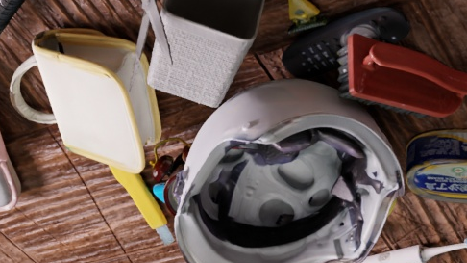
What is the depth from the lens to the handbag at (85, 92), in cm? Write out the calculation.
Edges: (21, 63), (161, 138)
Real size parallel to the image plane ≈ 17.4 cm
Apparent size = √((161 - 21)² + (138 - 63)²) = 159 px
Focal length ≈ 880 px
Distance from the camera = focal length × real size / apparent size = 880 × 17.4 / 159 = 96.3 cm
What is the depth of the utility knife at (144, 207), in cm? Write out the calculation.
Edges: (116, 167), (170, 244)
Real size parallel to the image plane ≈ 12.0 cm
Apparent size = √((170 - 116)² + (244 - 167)²) = 94 px
Distance from the camera = focal length × real size / apparent size = 880 × 12.0 / 94 = 112.3 cm
